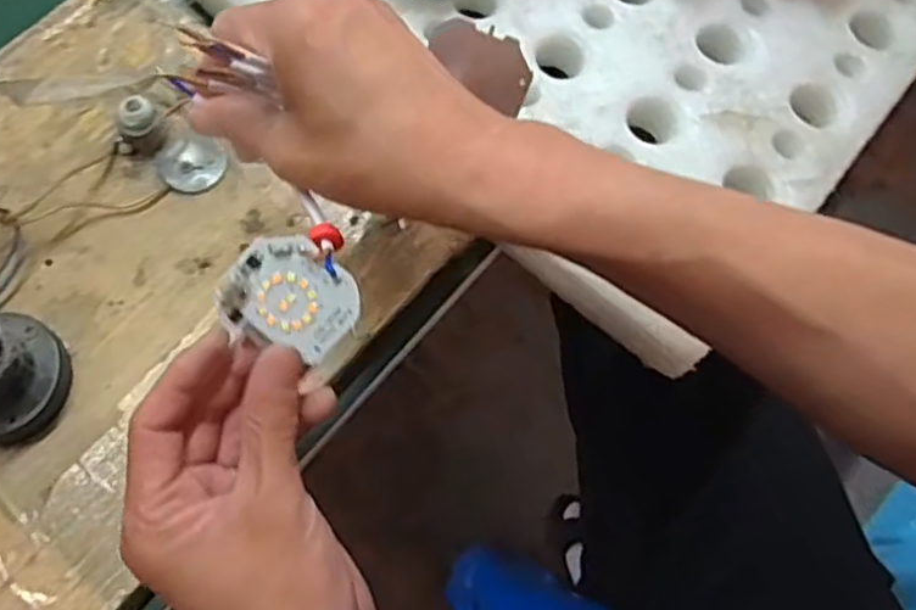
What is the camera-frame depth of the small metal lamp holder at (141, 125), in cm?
42.7
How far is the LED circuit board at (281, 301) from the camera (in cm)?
29.2
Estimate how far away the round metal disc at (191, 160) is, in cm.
43.0
